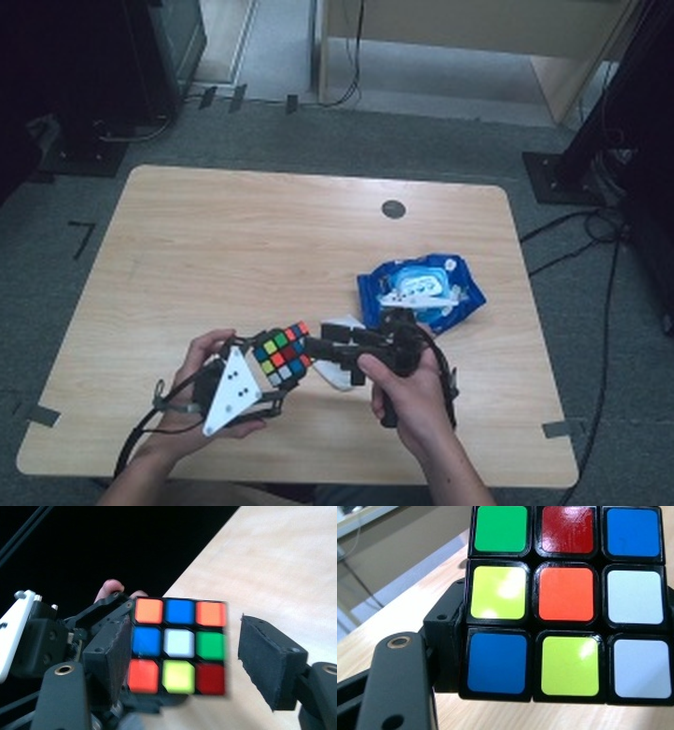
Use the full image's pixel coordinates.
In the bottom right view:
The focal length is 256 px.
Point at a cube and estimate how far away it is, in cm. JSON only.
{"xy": [568, 601], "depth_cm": 7.7}
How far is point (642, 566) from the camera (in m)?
0.079
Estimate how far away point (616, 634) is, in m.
0.074
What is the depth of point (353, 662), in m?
0.369
